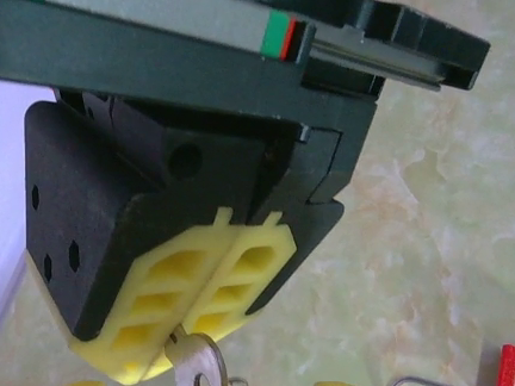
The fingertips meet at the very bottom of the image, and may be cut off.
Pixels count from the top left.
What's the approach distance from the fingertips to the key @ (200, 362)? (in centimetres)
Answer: Estimated 0.7 cm.
